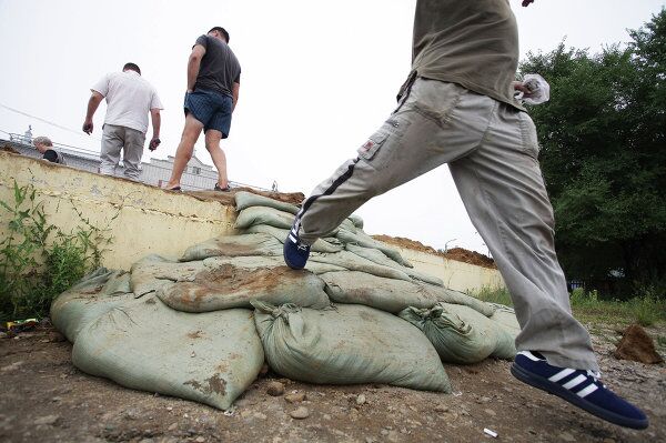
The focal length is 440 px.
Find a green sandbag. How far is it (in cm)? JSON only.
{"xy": [347, 346], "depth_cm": 165.2}
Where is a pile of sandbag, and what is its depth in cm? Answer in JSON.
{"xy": [278, 315], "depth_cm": 173.9}
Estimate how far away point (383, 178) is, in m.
1.616
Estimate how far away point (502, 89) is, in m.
1.625
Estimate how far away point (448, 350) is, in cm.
195.2
